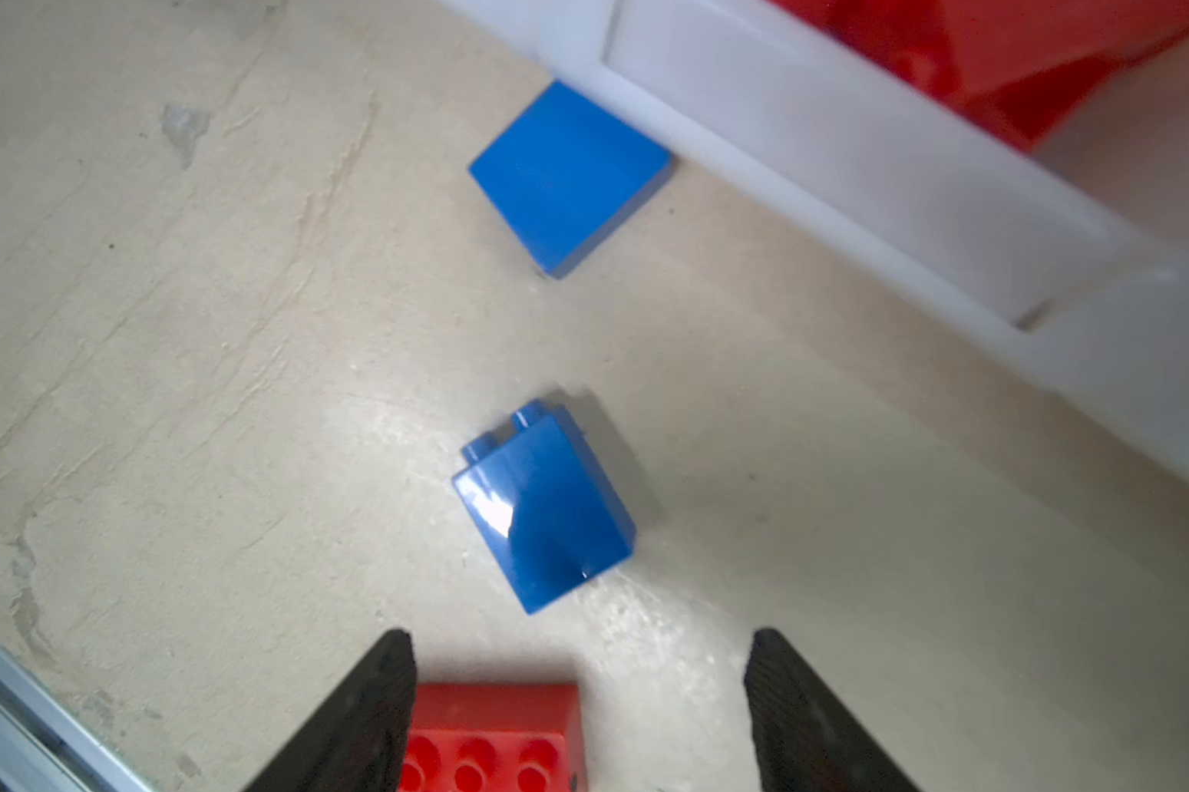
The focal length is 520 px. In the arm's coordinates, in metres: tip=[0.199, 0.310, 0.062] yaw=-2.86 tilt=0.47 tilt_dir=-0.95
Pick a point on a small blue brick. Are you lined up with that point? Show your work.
Small blue brick: at (571, 169)
Where the gripper would land: (600, 581)
Gap right in the image ~ -0.006 m
Gap up in the image ~ 0.094 m
Image right, in the arm's axes = (cos(yaw), sin(yaw)) = (cos(-2.86), sin(-2.86)) = (-0.961, -0.278)
Image up, in the arm's axes = (-sin(yaw), cos(yaw)) = (0.278, -0.961)
Move = gap right * image right + gap up * image up = -0.006 * (-0.961, -0.278) + 0.094 * (0.278, -0.961) = (0.032, -0.089) m
Target = tip + move = (0.199, 0.310) + (0.032, -0.089) = (0.231, 0.221) m
Length of the move = sqrt(0.032**2 + (-0.089)**2) = 0.095 m
Lined up (within 0.02 m)? 0.095 >= 0.02, so no
